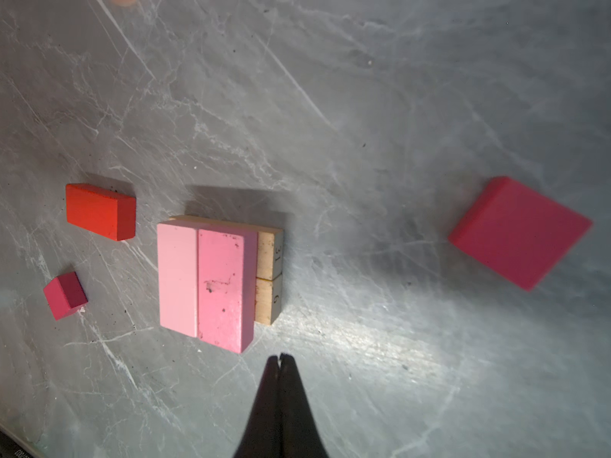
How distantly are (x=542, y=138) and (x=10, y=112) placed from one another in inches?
15.70

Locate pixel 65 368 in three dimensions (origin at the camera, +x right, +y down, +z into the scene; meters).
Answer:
(-0.249, 0.135, 0.245)

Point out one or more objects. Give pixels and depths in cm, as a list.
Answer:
- red brick [101,211]: 17.3 cm

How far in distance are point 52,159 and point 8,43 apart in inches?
4.43

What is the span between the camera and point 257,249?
138 mm

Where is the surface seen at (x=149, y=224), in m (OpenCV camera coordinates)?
(-0.117, -0.003, 0.181)

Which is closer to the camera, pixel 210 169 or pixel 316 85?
pixel 316 85

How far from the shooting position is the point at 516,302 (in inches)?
4.76

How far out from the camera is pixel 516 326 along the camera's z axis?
4.82 inches

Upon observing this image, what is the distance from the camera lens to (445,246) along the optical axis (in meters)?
0.126

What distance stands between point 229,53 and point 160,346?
20.3 cm

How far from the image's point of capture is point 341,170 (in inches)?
5.29

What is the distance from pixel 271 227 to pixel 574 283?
0.134 meters

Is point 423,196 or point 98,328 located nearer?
point 423,196

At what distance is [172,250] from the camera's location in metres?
0.140

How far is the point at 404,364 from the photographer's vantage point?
13.9 centimetres

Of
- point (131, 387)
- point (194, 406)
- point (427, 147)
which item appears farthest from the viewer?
point (131, 387)

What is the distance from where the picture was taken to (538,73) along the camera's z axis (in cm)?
10.7
